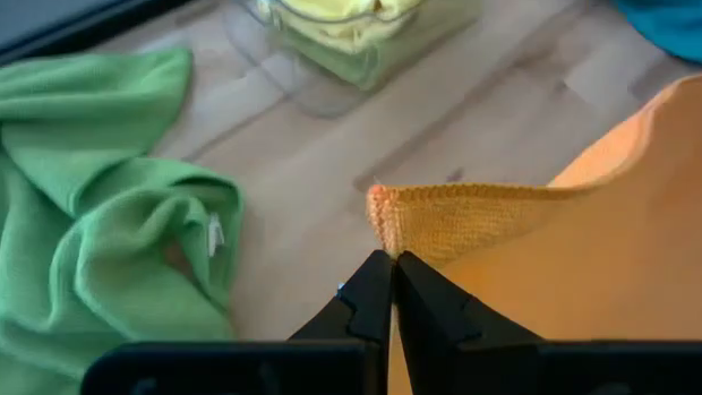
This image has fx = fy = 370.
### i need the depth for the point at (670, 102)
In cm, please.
18.7 cm

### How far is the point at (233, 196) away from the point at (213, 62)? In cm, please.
13.3 cm

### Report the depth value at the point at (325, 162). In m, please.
0.283 m

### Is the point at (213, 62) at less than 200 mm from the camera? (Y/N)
N

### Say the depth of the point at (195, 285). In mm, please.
225 mm

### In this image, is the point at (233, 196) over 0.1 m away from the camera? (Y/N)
Y

